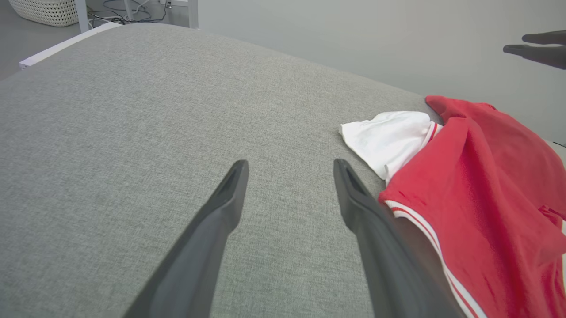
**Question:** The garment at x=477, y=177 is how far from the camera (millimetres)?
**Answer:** approximately 234 millimetres

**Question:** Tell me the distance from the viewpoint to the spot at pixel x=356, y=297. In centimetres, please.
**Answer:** approximately 14.8 centimetres

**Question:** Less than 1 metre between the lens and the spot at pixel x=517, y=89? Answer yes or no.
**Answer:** yes

